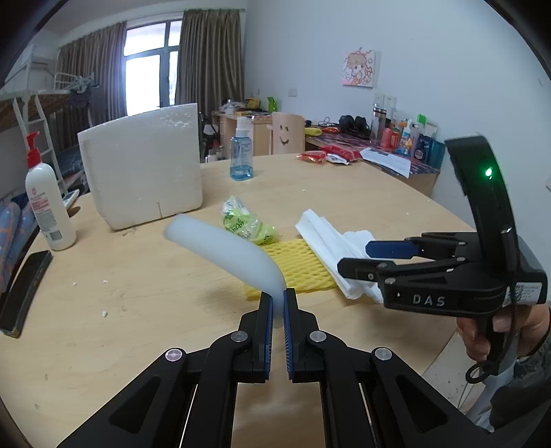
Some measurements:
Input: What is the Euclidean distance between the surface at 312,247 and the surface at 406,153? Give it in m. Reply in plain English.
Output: 1.022 metres or so.
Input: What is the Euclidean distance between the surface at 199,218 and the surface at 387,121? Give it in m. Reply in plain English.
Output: 1.159 metres or so.
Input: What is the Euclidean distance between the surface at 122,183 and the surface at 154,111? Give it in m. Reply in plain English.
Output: 0.106 metres or so.
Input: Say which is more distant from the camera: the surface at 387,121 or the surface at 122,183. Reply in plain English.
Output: The surface at 387,121.
